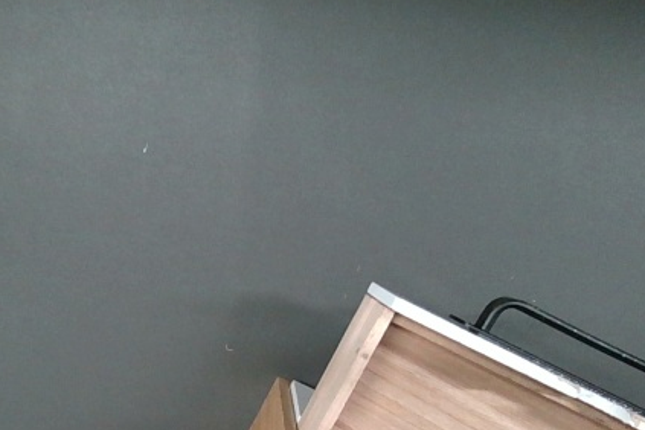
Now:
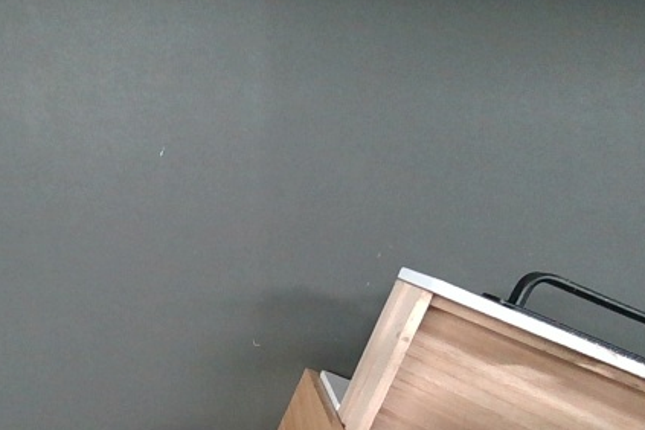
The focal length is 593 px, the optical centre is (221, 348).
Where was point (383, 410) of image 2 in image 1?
[343, 426]
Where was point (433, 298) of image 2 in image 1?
[395, 316]
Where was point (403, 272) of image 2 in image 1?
[372, 287]
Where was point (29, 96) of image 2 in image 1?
[16, 84]
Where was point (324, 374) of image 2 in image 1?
[294, 384]
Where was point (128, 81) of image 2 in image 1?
[116, 75]
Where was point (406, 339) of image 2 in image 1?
[365, 356]
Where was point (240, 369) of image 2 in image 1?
[211, 373]
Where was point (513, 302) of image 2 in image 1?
[478, 326]
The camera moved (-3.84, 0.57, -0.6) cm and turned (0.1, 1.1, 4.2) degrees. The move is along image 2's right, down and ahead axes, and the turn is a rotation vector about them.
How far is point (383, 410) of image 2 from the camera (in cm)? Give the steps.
Same point in image 1: (343, 426)
Lens distortion: small
Without the rotation = (343, 426) rotated by (-0.1, -1.1, -4.2) degrees = (337, 418)
Parallax in x = 337 - 383 = -46 px
Pixels from centre = 337 - 221 = 116 px
Depth = (focal length * move right - pixels from centre * move ahead) / parallax = (593 * (-3.84) - 116 * (-0.6)) / (-46) = (-2277.12 - (-69.6)) / (-46) = -2207.52 / (-46) = 48.0 cm
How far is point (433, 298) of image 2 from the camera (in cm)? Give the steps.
Same point in image 1: (395, 316)
Lens distortion: small
Without the rotation = (395, 316) rotated by (-0.1, -1.1, -4.2) degrees = (380, 305)
Parallax in x = 380 - 433 = -53 px
Pixels from centre = 380 - 221 = 159 px
Depth = (focal length * move right - pixels from centre * move ahead) / parallax = (593 * (-3.84) - 159 * (-0.6)) / (-53) = (-2277.12 - (-95.4)) / (-53) = -2181.72 / (-53) = 41.2 cm
